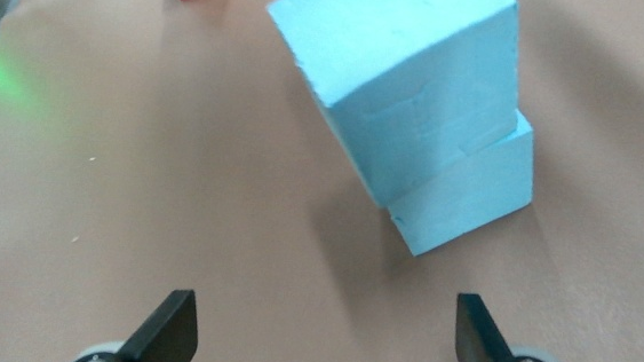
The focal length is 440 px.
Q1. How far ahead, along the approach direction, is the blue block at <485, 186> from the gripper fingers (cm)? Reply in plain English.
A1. Counting only the direction the gripper points, the blue block at <485, 186> is ahead of the jaw tips by 3 centimetres.

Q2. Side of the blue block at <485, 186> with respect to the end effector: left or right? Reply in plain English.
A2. Relative to my fingers, the blue block at <485, 186> is on my right.

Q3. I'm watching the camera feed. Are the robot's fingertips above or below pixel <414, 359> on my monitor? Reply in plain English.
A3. In the 2D image, the robot's fingertips are above pixel <414, 359>.

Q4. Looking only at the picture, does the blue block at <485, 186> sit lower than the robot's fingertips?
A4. No.

